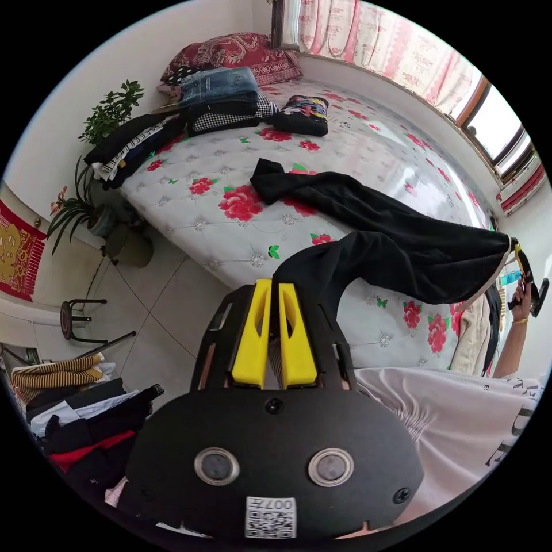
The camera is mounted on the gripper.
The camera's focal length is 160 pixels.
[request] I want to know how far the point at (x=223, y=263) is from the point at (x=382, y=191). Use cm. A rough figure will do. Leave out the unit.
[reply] 64
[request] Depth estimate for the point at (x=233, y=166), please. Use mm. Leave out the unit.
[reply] 485
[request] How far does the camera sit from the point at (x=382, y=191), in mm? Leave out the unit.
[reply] 502
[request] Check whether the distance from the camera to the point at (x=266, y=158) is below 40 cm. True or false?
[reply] false
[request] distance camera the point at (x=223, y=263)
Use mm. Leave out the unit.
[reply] 400
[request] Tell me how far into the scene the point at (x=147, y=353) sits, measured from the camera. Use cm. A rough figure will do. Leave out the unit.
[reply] 107
